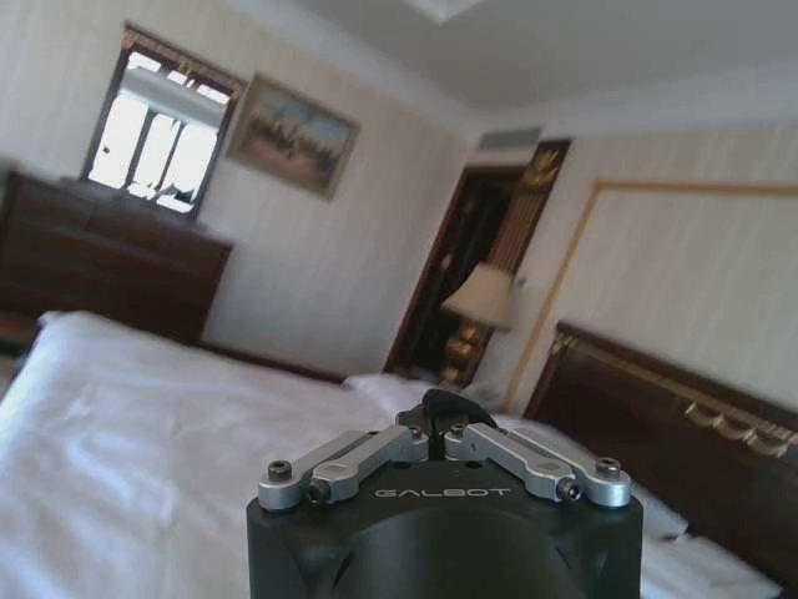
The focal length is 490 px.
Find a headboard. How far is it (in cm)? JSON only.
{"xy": [713, 448], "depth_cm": 178.7}
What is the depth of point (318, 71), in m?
3.426
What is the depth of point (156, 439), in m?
1.041
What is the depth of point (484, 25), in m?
2.601
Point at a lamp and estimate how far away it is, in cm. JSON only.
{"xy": [483, 298], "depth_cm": 281.4}
